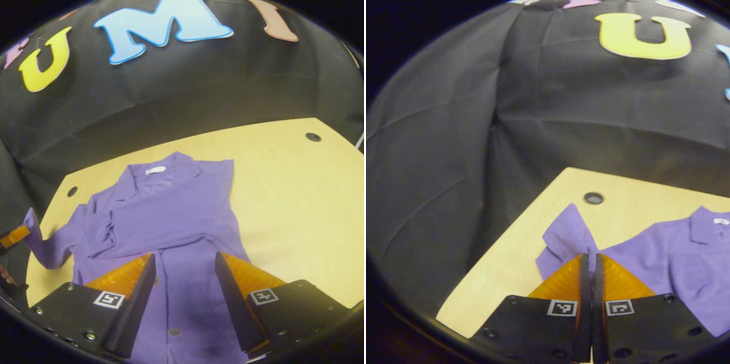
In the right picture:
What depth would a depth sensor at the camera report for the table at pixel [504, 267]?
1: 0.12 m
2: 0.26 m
2
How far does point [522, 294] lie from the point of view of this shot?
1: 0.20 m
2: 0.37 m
1
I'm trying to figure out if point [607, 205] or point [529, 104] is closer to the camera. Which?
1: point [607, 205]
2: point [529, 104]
1
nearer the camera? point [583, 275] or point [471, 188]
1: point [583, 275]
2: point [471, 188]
1
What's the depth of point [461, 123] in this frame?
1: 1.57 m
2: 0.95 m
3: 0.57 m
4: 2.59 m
3
